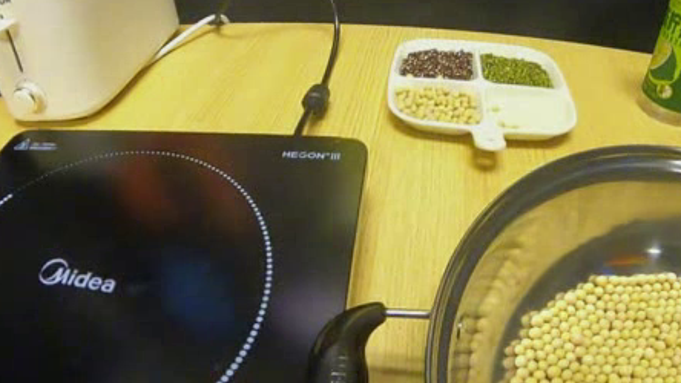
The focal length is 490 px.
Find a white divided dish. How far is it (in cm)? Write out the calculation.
Location: (483, 91)
Edge pixels: (387, 85), (574, 105)
Apparent size = √((574 − 387)² + (105 − 85)²) = 188 px
Real size ≈ 15.3 cm
Depth = focal length × real size / apparent size = 490 × 15.3 / 188 = 39.9 cm
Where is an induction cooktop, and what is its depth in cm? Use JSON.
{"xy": [100, 296], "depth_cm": 18.0}
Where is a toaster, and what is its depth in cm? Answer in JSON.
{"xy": [77, 20], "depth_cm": 29.4}
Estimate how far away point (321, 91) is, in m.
0.364
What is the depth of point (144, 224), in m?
0.215
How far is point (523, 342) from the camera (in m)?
0.213
